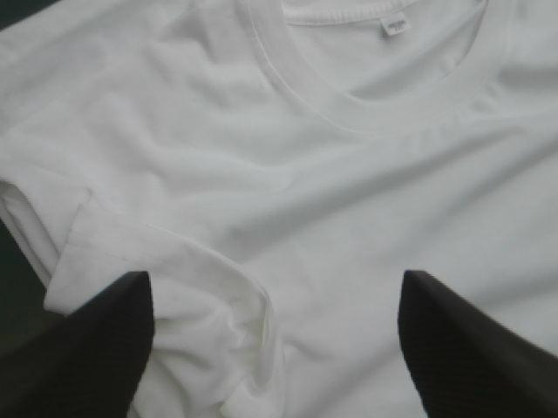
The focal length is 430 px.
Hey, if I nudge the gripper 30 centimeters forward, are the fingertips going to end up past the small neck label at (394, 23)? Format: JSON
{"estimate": true}
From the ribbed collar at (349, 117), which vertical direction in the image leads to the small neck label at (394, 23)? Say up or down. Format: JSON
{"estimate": "up"}
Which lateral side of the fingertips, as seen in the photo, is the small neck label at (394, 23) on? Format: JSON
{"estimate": "right"}
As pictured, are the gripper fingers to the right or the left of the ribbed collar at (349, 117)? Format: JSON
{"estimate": "left"}
